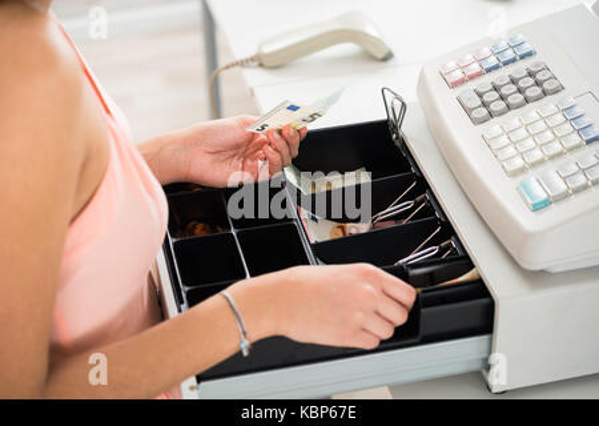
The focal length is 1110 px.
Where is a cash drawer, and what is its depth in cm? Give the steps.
Position in the image: (289, 242)
Endpoints: (164, 245), (491, 301)
Size in pixels = sqrt((491 - 164)^2 + (301 - 245)^2) = 332 px
True size: about 37.8 cm
Distance from the camera = focal length * true size / size in pixels = 1110 * 37.8 / 332 = 126.4 cm
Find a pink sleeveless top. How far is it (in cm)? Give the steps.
Position in the image: (109, 248)
Endpoints: (61, 27), (96, 346)
Size in pixels = sqrt((96 - 61)^2 + (346 - 27)^2) = 321 px
True size: about 32.5 cm
Distance from the camera = focal length * true size / size in pixels = 1110 * 32.5 / 321 = 112.4 cm
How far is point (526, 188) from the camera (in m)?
1.165
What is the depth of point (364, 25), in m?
1.698
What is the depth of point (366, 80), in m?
1.659
